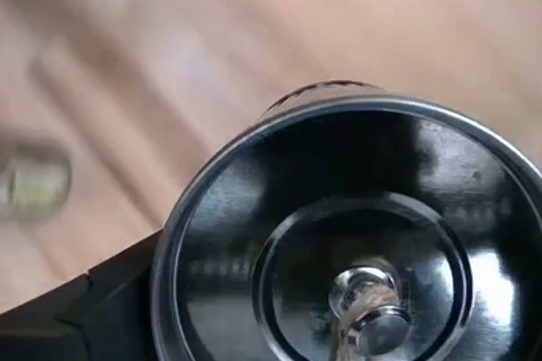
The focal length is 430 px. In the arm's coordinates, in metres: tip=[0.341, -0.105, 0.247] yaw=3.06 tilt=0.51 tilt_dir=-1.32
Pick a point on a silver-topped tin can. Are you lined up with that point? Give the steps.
Silver-topped tin can: at (369, 251)
Going straight down, the gripper lands at: (359, 233)
Offset right in the image ≈ 0.004 m
Offset up in the image ≈ -0.003 m
Image right, in the arm's axes = (cos(yaw), sin(yaw)) = (cos(3.06), sin(3.06)) = (-0.997, 0.082)
Image up, in the arm's axes = (-sin(yaw), cos(yaw)) = (-0.082, -0.997)
Move = offset right × image right + offset up × image up = 0.004 × (-0.997, 0.082) + (-0.003) × (-0.082, -0.997) = (-0.004, 0.003) m
Goal = tip + move = (0.341, -0.105) + (-0.004, 0.003) = (0.337, -0.102) m
Length of the move = √((-0.004)² + 0.003²) = 0.005 m
Lined up (within 0.02 m)? 0.005 < 0.02, so yes
